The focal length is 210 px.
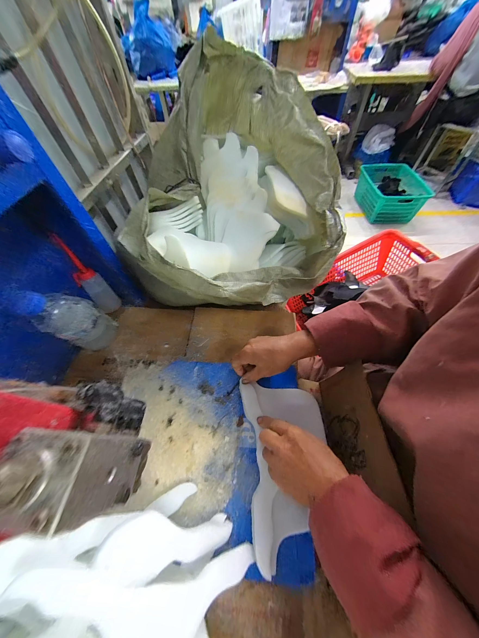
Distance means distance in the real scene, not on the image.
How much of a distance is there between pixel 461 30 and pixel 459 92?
0.320m

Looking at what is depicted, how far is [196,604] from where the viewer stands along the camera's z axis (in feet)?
0.744

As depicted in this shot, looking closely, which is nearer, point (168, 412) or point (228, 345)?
point (168, 412)

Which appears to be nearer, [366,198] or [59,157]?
[59,157]

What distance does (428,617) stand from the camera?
0.532 ft

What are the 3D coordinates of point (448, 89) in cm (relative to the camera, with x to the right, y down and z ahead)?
(151.4, -165.8, 151.0)

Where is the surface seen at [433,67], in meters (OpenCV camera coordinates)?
(1.442, -1.871, 1.553)

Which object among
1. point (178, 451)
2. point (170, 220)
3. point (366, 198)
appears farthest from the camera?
point (366, 198)

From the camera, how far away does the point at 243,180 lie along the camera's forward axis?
544 mm

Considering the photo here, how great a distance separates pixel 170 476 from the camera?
13.30 inches

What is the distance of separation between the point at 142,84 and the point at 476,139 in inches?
108.04

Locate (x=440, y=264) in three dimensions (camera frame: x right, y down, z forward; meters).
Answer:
(0.297, -0.080, 0.308)

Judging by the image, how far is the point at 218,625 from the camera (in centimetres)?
26.0

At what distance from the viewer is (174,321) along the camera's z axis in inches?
19.49

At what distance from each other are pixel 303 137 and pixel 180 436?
713 millimetres

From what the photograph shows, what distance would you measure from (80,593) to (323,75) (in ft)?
9.147

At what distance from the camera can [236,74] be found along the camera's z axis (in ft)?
1.707

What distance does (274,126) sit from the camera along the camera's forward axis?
0.509 m

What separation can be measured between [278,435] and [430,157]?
2808 mm

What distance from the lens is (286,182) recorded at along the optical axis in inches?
20.94

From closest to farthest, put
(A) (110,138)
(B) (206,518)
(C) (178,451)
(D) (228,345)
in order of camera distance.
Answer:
(B) (206,518) < (C) (178,451) < (D) (228,345) < (A) (110,138)

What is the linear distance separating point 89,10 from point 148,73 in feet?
6.104

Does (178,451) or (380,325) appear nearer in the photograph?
(380,325)
